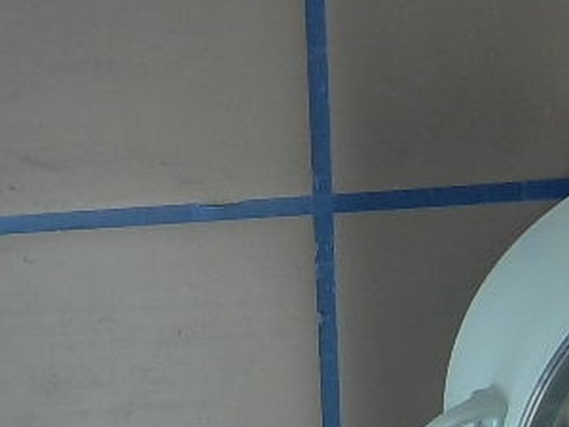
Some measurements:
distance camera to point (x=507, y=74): 44.9 cm
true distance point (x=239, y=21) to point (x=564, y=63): 15.7 cm
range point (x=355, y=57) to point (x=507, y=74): 7.3 cm
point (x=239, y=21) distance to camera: 44.5 cm
